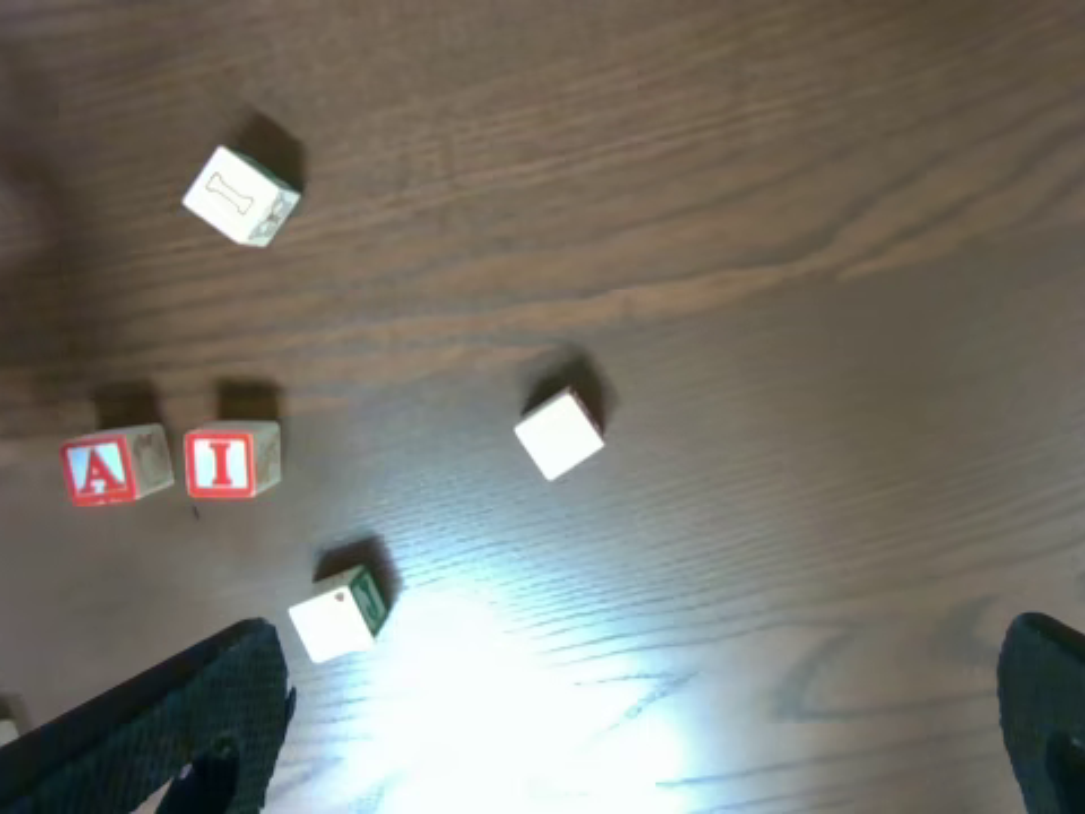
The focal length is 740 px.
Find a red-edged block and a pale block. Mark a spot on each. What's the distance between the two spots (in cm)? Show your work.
Red-edged block: at (233, 448), depth: about 32.6 cm
Pale block: at (337, 618), depth: about 34.0 cm
Offset across the image: about 9.0 cm
Depth offset = 34.0 - 32.6 = 1.4 cm
Straight-line distance = sqrt(offset across the image^2 + depth offset^2) = sqrt(9.0^2 + 1.4^2) = 9.1 cm
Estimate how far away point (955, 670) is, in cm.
39.1
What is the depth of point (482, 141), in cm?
34.3
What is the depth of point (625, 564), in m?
0.375
